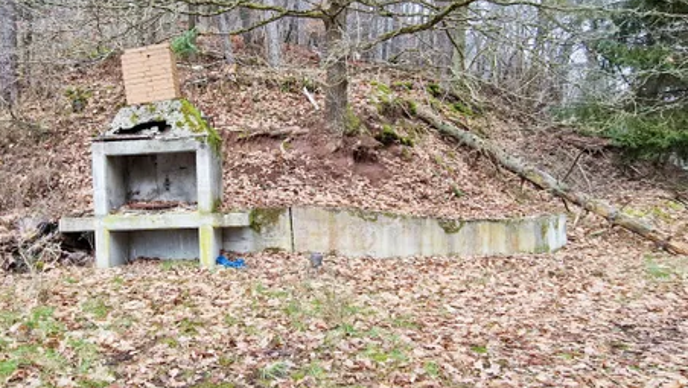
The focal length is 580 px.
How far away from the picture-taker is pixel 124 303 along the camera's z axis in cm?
511

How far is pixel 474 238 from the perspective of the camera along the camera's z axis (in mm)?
8494

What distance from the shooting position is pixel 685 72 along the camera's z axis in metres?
10.5

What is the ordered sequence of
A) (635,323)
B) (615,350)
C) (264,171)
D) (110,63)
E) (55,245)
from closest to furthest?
(615,350) < (635,323) < (55,245) < (264,171) < (110,63)

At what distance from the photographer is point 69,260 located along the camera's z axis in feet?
22.7

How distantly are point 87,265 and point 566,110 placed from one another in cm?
984

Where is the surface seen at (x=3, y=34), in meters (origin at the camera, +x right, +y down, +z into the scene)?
(-6.31, -2.96, 9.79)

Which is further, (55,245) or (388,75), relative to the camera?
(388,75)

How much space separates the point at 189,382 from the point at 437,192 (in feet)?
22.0

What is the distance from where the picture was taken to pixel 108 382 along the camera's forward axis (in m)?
3.55

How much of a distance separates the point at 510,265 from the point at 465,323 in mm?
2905

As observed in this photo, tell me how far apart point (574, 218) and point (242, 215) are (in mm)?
6251

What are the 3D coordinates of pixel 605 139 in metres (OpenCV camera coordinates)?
(5.76, -1.27, 13.94)

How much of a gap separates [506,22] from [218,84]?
588cm

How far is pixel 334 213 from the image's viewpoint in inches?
302

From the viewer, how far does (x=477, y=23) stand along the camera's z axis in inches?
345

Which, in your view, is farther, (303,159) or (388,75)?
(388,75)

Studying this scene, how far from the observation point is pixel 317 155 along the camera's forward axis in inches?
366

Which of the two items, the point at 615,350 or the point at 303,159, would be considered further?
the point at 303,159

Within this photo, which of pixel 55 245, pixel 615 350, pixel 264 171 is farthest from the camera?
pixel 264 171

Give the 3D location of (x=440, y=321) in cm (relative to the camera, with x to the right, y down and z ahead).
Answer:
(80, 110, 519)

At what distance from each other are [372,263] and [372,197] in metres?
1.63

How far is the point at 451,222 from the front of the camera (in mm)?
8327
